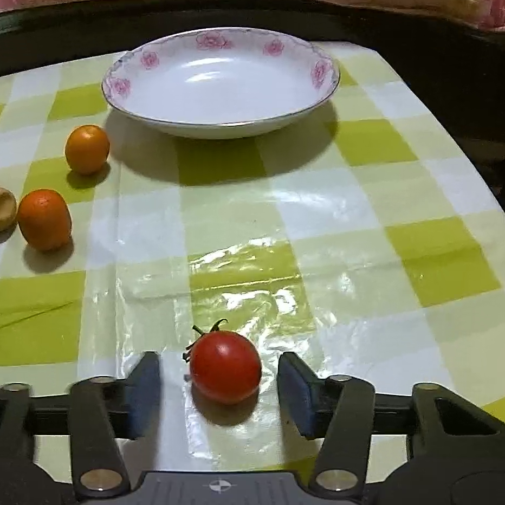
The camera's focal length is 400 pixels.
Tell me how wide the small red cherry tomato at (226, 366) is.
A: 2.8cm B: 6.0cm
A
